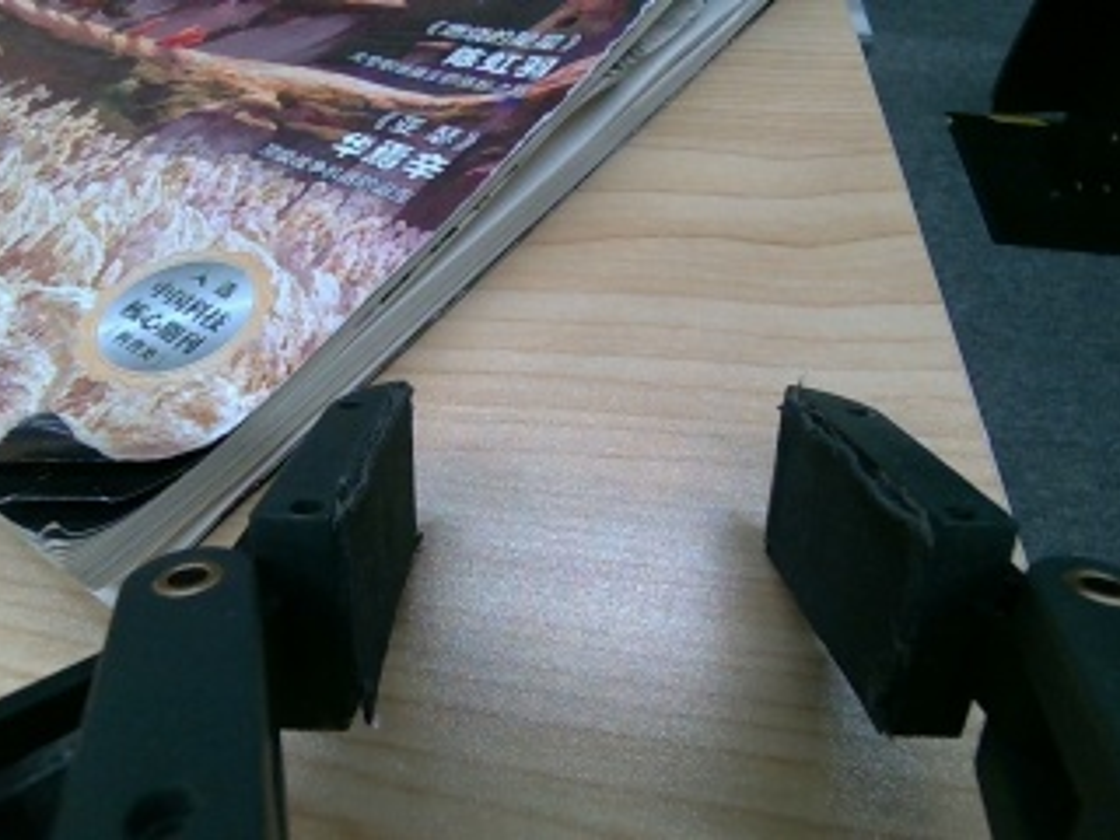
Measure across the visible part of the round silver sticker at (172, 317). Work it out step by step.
Actual size ≈ 2.5 cm
Endpoints: (102, 353), (249, 280)
Apparent size = √((249 - 102)² + (353 - 280)²) = 164 px
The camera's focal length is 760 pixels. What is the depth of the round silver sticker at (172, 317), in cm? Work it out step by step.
Distance = focal length · actual size / apparent size = 760 · 2.5 / 164 = 11.6 cm
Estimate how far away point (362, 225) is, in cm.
12.8
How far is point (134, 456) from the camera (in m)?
0.103
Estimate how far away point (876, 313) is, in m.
0.136
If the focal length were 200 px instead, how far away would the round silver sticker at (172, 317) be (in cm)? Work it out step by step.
Distance = focal length · actual size / apparent size = 200 · 2.5 / 164 = 3.0 cm
